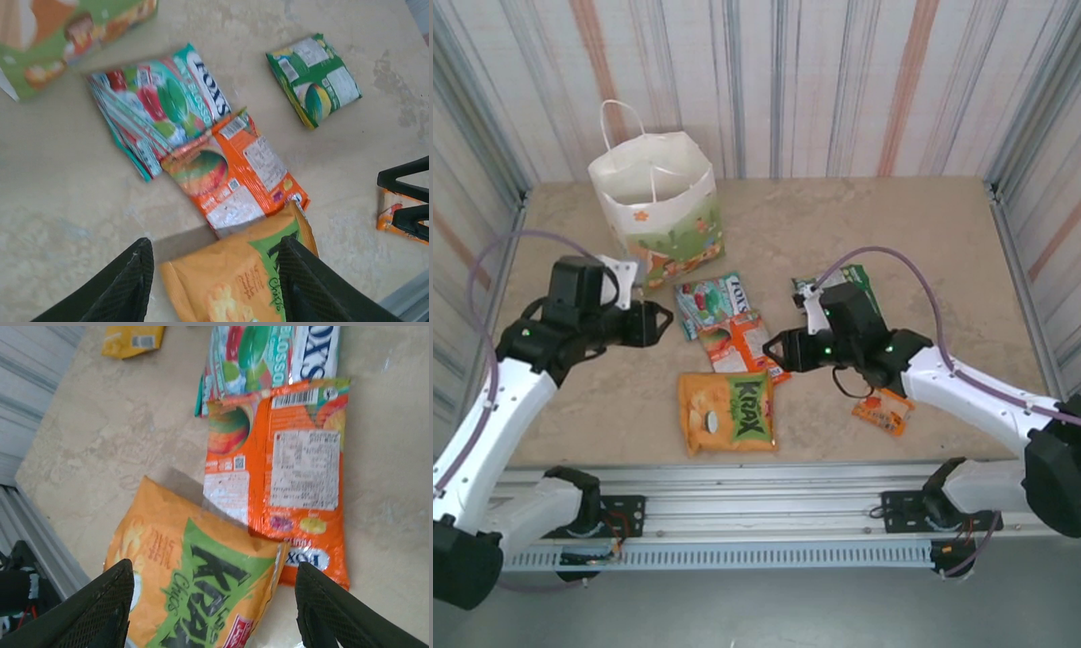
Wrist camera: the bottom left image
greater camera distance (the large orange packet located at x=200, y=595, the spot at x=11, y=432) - the spot at x=11, y=432
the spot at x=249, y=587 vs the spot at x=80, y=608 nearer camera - the spot at x=80, y=608
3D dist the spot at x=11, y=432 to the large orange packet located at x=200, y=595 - 596mm
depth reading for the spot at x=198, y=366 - 330mm
